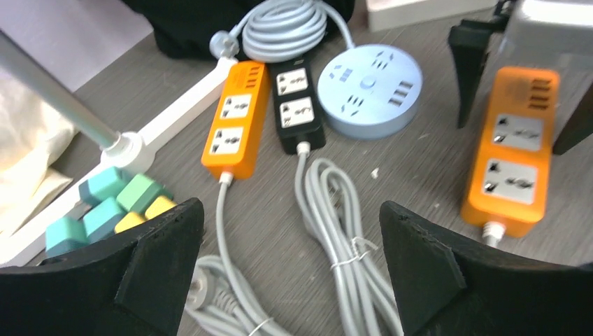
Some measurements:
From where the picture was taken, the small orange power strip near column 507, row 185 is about 22.9 cm away.
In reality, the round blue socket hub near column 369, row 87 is 10.4 cm wide.
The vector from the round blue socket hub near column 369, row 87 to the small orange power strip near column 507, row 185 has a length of 15.6 cm.
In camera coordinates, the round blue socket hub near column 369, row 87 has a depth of 31.4 cm.
